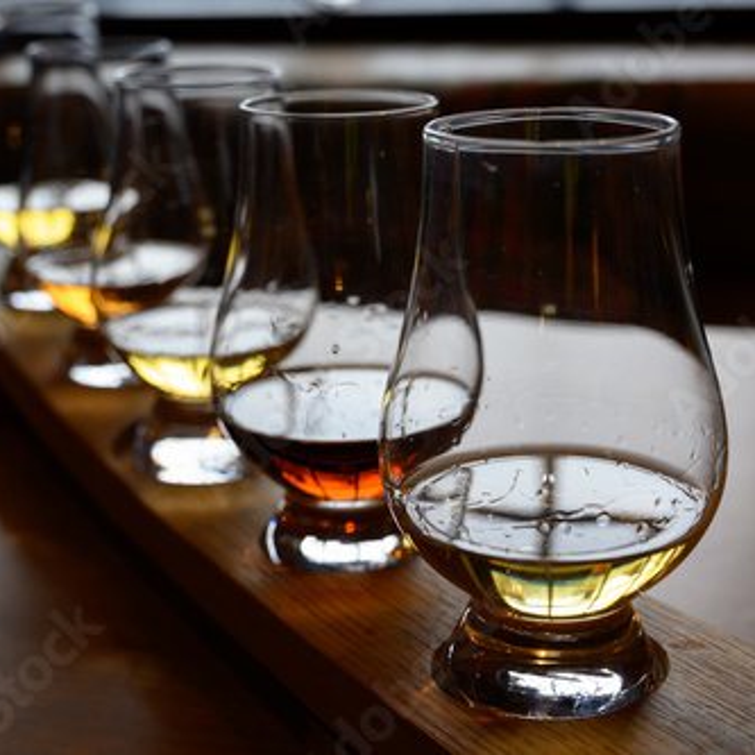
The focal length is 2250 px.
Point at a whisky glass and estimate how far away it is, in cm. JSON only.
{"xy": [554, 404], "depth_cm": 43.7}
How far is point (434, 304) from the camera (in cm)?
43.8
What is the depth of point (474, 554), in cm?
42.5
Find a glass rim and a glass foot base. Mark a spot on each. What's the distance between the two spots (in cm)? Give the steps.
Glass rim: at (556, 146), depth ~ 40.9 cm
Glass foot base: at (549, 667), depth ~ 43.7 cm
Gap in the image plane ~ 9.8 cm
Depth gap = 43.7 - 40.9 = 2.8 cm
Straight-line distance = sqrt(gap in the image plane**2 + depth gap**2) = sqrt(9.8**2 + 2.8**2) = 10.2 cm
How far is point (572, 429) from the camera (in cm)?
43.9
